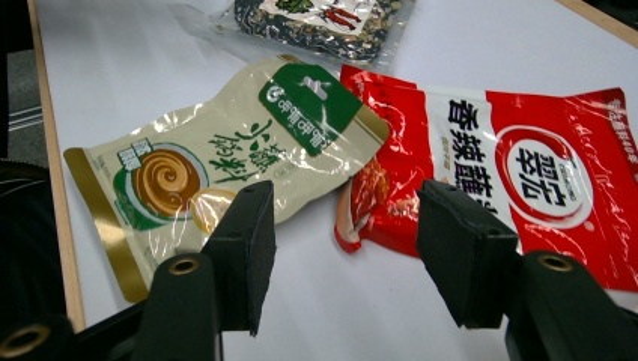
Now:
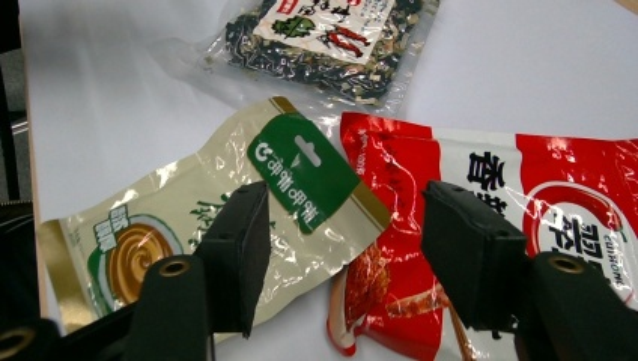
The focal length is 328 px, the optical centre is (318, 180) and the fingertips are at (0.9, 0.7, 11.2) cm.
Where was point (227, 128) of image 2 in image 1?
[240, 77]
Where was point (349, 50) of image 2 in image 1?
[344, 25]
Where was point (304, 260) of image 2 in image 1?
[313, 175]
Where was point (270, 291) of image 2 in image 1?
[284, 198]
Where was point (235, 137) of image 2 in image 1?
[247, 84]
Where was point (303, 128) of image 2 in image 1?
[310, 70]
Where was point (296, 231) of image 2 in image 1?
[305, 153]
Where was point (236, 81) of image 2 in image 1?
[246, 43]
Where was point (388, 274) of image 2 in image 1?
[388, 182]
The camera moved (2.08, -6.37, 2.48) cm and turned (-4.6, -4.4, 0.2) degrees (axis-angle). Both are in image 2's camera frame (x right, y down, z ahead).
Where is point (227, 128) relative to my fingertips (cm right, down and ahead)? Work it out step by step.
In image 1: (240, 77)
Lens distortion: small
With the camera's turn undone = (240, 77) rotated by (4.6, 4.4, -0.2) degrees = (264, 49)
Disparity in y = 49 - 128 = -79 px
Pixels from centre = 49 - 180 = -131 px
Depth = (focal length × move down - pixels from centre × move ahead) / disparity = (328 × (-6.37) - (-131) × 2.48) / (-79) = (-2089.36 - (-324.88)) / (-79) = -1764.48 / (-79) = 22.3 cm
Right of the camera = (x - centre x) × depth / focal length = (227 - 318) × 22.3 / 328 = -6.2 cm
Down from the camera = (y - centre y) × depth / focal length = (128 - 180) × 22.3 / 328 = -3.5 cm
From the fingertips = (right, down, depth) - fingertips = (-6.2, -3.5, 22.3) - (0.9, 0.7, 11.2) = (-7.1, -4.2, 11.1) cm
Between the fingers? no
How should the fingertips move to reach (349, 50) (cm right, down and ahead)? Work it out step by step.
In image 1: (344, 25)
Lens distortion: small
With the camera's turn undone = (344, 25) rotated by (4.6, 4.4, -0.2) degrees = (371, -10)
Disparity in y = -10 - 50 = -60 px
Pixels from centre = -10 - 180 = -190 px
Depth = (focal length × move down - pixels from centre × move ahead) / disparity = (328 × (-6.37) - (-190) × 2.48) / (-60) = (-2089.36 - (-471.2)) / (-60) = -1618.16 / (-60) = 27.0 cm
Right of the camera = (x - centre x) × depth / focal length = (349 - 318) × 27.0 / 328 = 2.6 cm
Down from the camera = (y - centre y) × depth / focal length = (50 - 180) × 27.0 / 328 = -10.7 cm
From the fingertips = (right, down, depth) - fingertips = (2.6, -10.7, 27.0) - (0.9, 0.7, 11.2) = (1.7, -11.4, 15.8) cm
Between the fingers? no
